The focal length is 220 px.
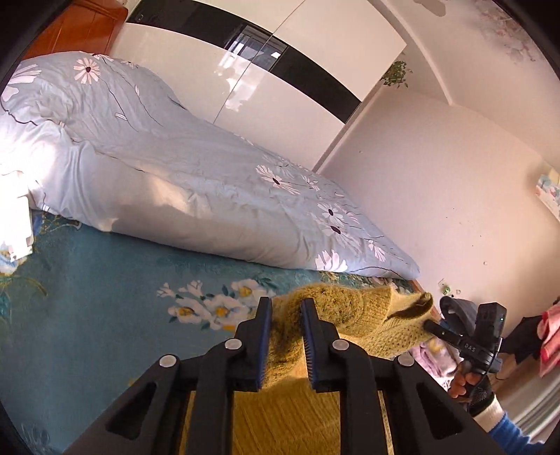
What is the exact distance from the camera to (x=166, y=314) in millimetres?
270

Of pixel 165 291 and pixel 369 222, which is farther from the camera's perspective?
pixel 369 222

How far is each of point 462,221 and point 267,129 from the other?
208.2cm

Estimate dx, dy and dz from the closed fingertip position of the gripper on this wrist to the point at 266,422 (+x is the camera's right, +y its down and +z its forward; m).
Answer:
(-0.022, 0.205, 0.088)

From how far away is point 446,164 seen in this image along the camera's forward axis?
70.57 inches

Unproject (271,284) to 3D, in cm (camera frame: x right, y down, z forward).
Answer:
(-2.5, 8.1, 44.6)

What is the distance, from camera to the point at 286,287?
465mm

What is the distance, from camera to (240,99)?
1.277m

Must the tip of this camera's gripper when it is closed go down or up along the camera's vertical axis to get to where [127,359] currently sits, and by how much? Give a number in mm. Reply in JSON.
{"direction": "down", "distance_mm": 106}

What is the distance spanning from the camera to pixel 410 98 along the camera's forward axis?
7.047 feet

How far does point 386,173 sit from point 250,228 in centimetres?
267.2

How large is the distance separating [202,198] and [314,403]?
0.449 m

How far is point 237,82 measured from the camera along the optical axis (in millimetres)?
1170

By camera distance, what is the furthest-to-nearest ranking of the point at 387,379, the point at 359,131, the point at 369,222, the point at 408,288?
the point at 359,131 > the point at 369,222 > the point at 408,288 > the point at 387,379

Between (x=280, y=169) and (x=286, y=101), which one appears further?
(x=286, y=101)

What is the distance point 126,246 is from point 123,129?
452mm

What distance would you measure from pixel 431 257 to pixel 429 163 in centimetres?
110.6

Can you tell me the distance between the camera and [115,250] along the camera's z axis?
0.922 feet

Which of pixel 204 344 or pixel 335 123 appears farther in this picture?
pixel 335 123

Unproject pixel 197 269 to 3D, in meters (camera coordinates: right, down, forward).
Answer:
(-0.156, 0.043, 0.367)

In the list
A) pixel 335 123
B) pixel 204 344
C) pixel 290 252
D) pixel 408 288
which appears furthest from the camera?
pixel 335 123

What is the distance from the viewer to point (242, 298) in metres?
0.376

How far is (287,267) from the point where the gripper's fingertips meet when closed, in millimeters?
384

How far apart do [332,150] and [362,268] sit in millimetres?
3277

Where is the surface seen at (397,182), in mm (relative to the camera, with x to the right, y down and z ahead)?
(1435, -803, 2367)

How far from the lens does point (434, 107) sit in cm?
184.5

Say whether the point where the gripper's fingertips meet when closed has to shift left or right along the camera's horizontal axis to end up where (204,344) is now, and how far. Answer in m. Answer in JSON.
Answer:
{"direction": "left", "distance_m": 0.113}
